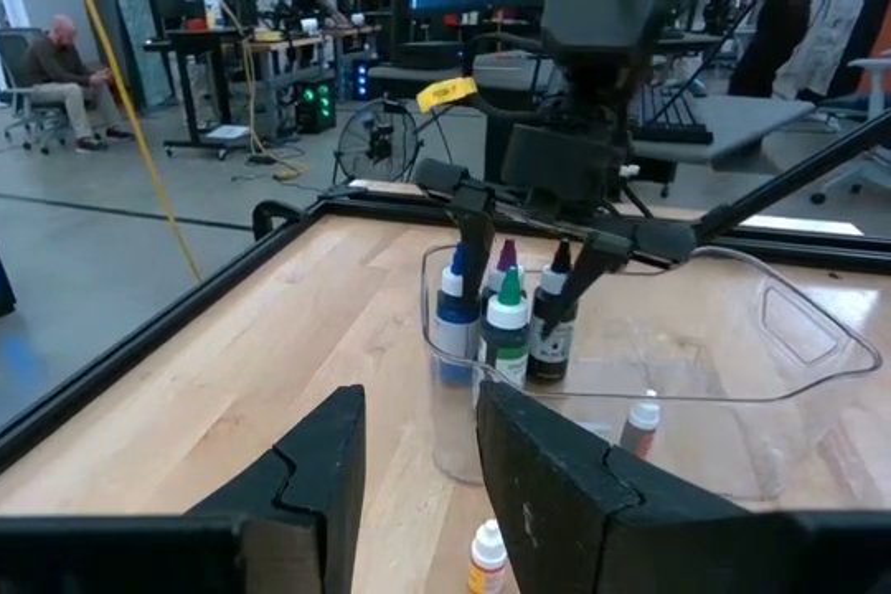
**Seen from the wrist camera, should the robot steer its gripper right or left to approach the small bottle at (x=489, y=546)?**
right

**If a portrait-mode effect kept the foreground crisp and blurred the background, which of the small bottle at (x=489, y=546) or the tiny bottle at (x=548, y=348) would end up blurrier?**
the tiny bottle

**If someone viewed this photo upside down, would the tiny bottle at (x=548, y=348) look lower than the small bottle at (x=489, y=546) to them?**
yes

